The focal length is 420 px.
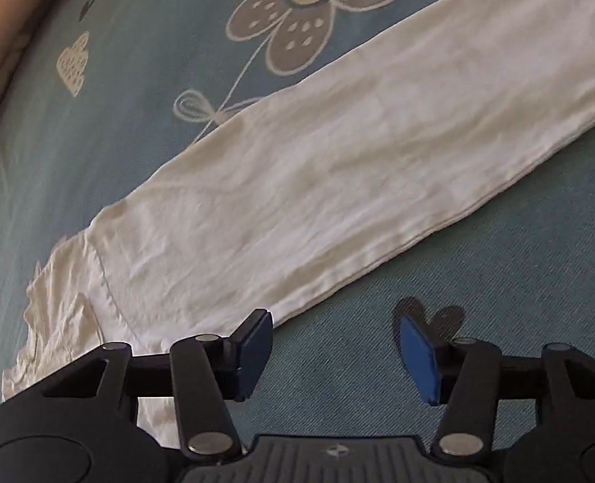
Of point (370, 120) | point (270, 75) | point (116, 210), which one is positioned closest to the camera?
point (370, 120)

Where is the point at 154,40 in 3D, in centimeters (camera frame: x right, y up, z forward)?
(-14.8, 19.8, 37.5)

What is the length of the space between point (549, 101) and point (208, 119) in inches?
9.25

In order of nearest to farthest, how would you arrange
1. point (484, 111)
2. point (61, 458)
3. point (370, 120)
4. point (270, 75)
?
point (61, 458), point (484, 111), point (370, 120), point (270, 75)

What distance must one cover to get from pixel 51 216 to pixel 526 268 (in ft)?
1.525

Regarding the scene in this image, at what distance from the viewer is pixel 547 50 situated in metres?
0.179

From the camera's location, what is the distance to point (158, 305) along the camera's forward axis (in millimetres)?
298

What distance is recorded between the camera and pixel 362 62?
23.9 cm

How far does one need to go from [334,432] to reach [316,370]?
0.037m

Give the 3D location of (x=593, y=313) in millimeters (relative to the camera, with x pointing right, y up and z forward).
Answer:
(134, -35, 158)

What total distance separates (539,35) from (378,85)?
98mm

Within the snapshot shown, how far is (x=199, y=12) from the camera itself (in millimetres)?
345

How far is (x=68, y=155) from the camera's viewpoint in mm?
428

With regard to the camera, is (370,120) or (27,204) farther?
(27,204)

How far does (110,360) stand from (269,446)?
0.047 metres

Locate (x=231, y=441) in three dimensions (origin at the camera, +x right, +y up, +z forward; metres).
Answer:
(-0.011, -0.031, 0.061)

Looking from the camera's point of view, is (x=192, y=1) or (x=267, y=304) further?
(x=192, y=1)

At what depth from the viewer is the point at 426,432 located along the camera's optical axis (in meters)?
0.195

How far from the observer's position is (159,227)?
12.36 inches

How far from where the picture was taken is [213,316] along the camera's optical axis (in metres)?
0.269

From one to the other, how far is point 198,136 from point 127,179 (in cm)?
8.8

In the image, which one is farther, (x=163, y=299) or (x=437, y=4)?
(x=163, y=299)

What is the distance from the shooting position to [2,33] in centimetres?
57.0
